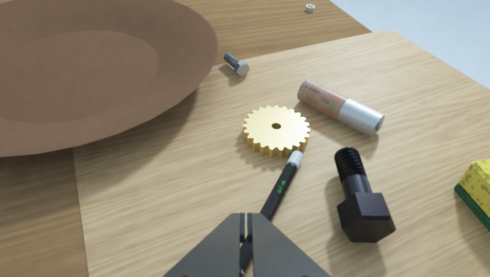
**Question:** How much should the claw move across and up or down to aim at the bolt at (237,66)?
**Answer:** 0.7 cm left; 7.0 cm up.

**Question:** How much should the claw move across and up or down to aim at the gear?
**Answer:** 2.1 cm right; 2.6 cm up.

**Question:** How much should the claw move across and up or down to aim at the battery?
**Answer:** 7.0 cm right; 4.1 cm up.

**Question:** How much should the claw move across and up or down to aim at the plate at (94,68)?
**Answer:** 13.2 cm left; 6.8 cm up.

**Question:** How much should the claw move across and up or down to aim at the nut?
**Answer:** 7.7 cm right; 13.7 cm up.

